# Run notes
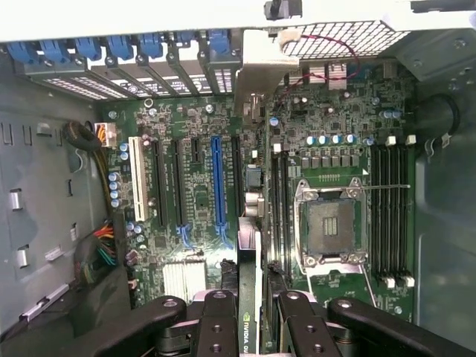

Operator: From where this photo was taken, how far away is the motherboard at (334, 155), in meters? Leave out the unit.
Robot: 0.303
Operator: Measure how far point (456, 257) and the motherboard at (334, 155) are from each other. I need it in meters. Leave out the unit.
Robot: 0.139
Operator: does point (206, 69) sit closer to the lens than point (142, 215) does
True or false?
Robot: True
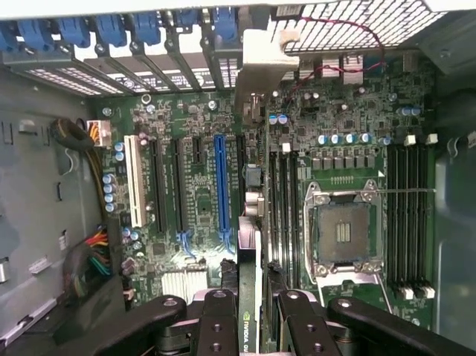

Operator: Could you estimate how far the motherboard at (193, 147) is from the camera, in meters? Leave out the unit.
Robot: 0.272
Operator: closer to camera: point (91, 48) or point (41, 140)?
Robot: point (91, 48)
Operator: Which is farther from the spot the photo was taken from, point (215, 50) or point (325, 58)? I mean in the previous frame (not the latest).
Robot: point (325, 58)
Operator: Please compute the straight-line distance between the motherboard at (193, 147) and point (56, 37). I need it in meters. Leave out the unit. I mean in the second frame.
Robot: 0.134
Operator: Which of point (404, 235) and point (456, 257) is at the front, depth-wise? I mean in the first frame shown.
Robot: point (456, 257)
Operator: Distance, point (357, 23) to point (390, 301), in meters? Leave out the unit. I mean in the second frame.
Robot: 0.261
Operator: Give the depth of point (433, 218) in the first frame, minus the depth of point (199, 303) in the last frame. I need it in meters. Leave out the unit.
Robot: 0.171
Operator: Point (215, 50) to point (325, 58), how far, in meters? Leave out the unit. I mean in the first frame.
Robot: 0.124
